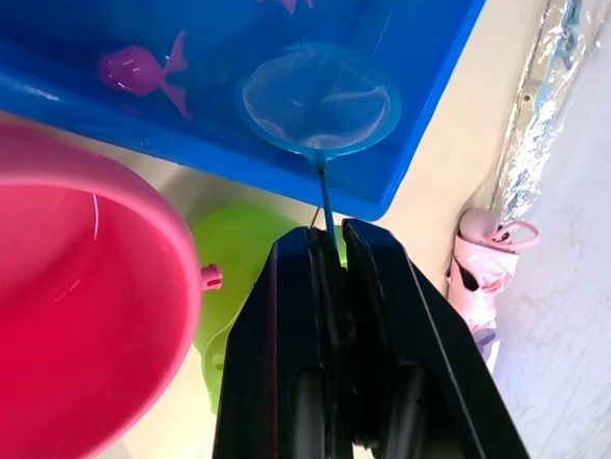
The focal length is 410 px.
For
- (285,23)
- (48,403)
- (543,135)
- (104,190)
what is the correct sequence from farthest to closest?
(543,135) > (285,23) > (48,403) > (104,190)

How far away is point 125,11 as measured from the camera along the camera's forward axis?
0.159m

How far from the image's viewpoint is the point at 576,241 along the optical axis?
1.602ft

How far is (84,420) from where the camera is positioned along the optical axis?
0.455 feet

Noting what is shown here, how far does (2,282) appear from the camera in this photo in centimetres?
17.3

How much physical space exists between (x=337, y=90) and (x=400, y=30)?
0.239 ft

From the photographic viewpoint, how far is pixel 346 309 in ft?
0.222

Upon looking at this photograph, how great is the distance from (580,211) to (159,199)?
0.514 m

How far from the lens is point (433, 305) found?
0.066m

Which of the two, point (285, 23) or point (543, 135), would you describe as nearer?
point (285, 23)

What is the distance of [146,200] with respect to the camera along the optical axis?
0.112 meters

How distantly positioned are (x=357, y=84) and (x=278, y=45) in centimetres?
5.4

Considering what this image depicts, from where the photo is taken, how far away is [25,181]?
0.089 meters

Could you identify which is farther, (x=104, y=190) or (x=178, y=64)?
(x=178, y=64)

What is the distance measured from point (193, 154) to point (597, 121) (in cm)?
48.9

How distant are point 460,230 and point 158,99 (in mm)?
380

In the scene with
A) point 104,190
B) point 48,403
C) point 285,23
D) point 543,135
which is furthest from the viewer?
point 543,135

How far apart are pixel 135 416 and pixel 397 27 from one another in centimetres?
22.3

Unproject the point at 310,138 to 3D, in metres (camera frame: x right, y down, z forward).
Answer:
(0.002, -0.038, 0.169)

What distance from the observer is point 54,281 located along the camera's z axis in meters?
0.183

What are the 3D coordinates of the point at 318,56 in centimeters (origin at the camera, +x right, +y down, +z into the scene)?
(0.6, -8.0, 18.5)

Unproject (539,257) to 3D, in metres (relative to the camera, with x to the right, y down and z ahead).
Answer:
(0.287, 0.034, 0.503)
